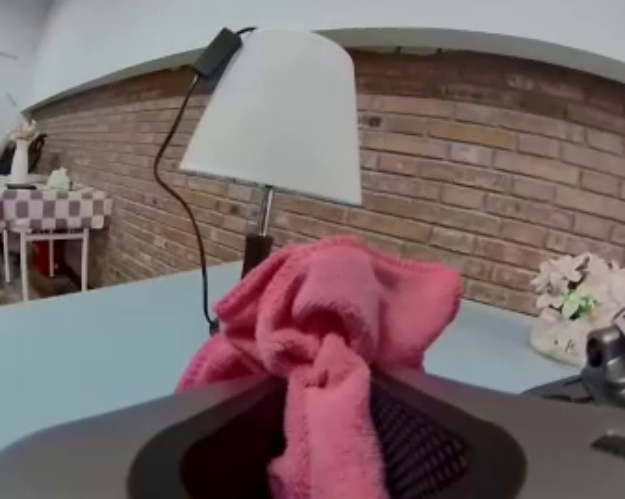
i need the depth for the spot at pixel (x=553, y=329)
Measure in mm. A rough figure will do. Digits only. 363
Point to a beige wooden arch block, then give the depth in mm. no beige wooden arch block in this image
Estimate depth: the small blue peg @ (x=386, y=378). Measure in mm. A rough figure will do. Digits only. not in frame
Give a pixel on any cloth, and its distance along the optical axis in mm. (x=338, y=362), 99 millimeters
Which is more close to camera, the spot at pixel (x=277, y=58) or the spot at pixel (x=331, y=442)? spot at pixel (x=331, y=442)
